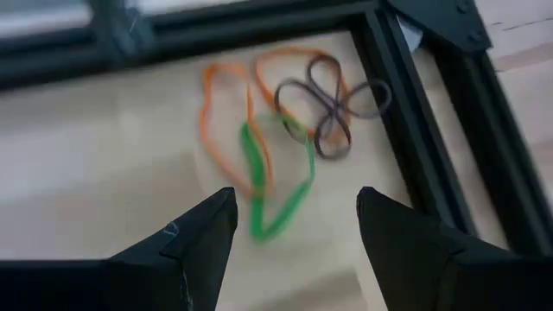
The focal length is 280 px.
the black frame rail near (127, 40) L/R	Left
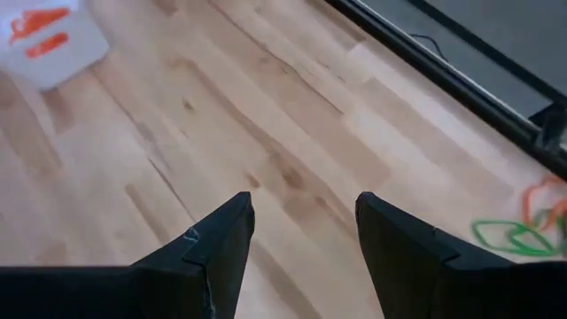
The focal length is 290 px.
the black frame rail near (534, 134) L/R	Right
